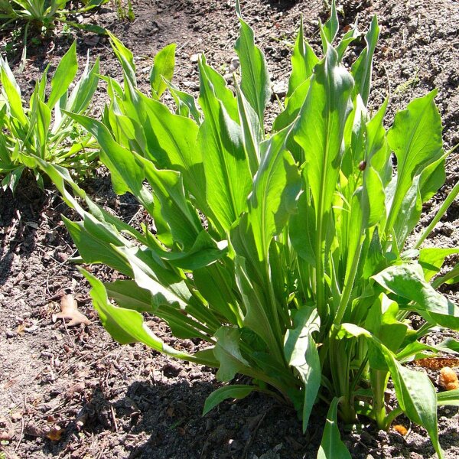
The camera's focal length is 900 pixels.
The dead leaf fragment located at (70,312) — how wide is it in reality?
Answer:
Probably around 39 mm.
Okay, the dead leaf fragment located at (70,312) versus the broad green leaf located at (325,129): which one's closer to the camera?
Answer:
That would be the broad green leaf.
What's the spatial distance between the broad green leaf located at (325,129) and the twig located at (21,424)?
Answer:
approx 525 mm
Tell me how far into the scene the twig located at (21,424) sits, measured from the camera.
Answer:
Estimated at 1072 mm.
